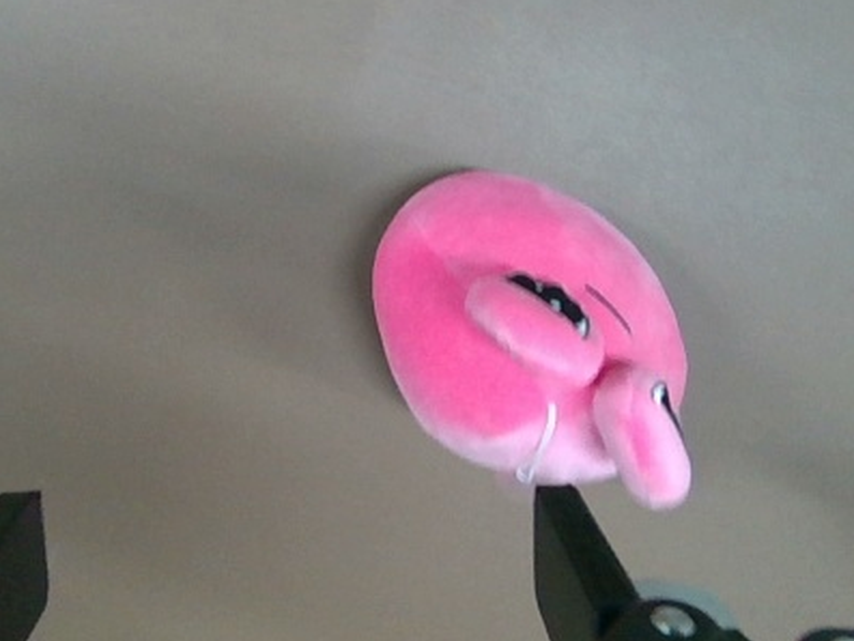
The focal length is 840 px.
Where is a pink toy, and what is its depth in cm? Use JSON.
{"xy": [534, 347], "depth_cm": 34.6}
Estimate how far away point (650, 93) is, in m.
0.515
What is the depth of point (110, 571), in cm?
59.7
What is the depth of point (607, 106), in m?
0.519
